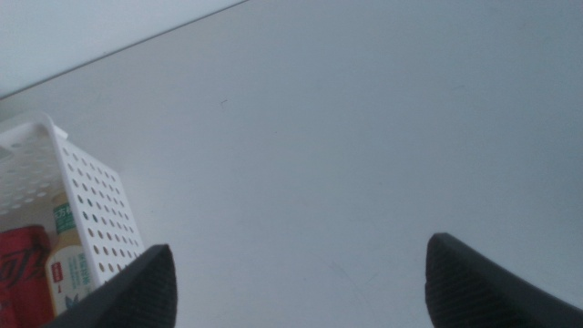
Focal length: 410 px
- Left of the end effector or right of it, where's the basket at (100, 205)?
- left
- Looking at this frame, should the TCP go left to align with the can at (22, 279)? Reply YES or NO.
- YES
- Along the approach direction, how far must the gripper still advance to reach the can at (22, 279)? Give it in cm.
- 20.7 centimeters
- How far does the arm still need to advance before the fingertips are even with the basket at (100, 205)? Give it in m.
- 0.219 meters
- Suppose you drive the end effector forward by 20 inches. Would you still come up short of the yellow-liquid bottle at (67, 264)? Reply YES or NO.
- NO
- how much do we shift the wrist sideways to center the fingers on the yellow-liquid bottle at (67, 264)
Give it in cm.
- left 20.8 centimeters
